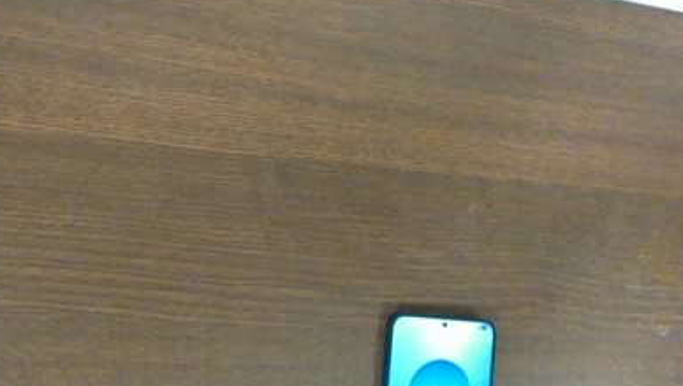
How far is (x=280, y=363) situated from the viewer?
346 millimetres

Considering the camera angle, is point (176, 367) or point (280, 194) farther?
point (280, 194)

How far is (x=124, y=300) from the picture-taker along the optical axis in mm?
320

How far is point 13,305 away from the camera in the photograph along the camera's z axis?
300 millimetres

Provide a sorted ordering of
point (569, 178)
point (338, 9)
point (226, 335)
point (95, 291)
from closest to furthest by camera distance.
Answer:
point (95, 291)
point (226, 335)
point (338, 9)
point (569, 178)

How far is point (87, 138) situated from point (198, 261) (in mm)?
97

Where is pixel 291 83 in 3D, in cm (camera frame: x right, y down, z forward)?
(-3.3, -7.0, 37.3)

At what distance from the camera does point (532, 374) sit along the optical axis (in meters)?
0.404

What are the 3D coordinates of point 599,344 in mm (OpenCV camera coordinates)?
(187, 111, 427)

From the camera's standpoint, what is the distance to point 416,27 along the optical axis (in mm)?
409

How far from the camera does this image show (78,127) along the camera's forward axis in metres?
0.325

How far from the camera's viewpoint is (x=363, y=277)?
0.372 m

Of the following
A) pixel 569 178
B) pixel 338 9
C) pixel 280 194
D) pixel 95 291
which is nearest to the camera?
pixel 95 291

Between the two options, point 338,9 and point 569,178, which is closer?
point 338,9

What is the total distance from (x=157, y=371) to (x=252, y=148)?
14.7 cm

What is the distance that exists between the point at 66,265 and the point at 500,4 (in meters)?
0.346

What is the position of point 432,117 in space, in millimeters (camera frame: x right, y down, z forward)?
(61, -51, 404)

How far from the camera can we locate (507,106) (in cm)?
42.6

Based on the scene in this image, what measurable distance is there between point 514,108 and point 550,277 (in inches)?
4.86

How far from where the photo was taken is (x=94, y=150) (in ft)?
1.070

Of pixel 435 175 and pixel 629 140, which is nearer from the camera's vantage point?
pixel 435 175

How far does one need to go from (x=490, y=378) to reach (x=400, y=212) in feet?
0.409

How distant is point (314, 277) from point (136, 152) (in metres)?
0.133
